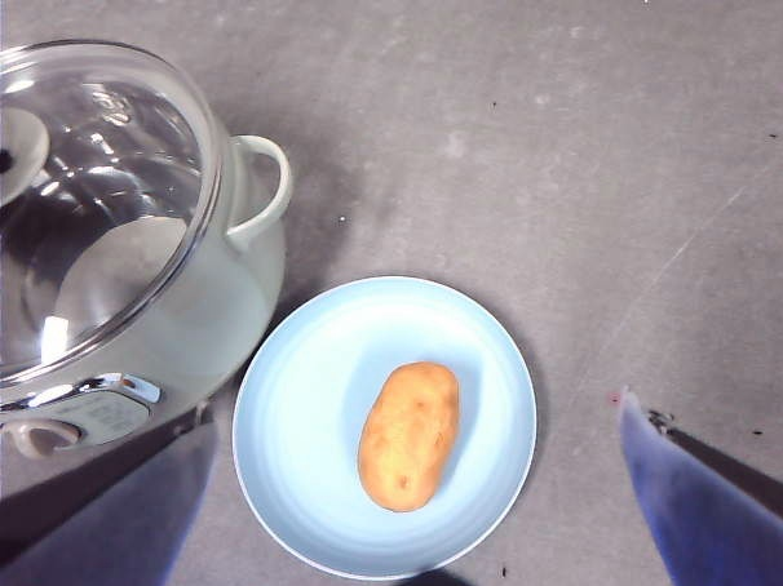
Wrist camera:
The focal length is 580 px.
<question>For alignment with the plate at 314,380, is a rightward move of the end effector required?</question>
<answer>nope</answer>
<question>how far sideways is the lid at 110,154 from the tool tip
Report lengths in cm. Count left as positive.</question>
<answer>+22.7</answer>
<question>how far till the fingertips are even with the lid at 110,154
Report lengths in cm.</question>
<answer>32.4</answer>
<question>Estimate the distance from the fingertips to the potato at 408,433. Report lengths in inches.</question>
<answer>8.6</answer>
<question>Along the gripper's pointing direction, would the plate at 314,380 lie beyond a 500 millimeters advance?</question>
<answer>nope</answer>
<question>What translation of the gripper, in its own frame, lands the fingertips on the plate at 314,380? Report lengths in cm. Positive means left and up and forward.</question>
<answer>+7.8, -12.7, +25.5</answer>
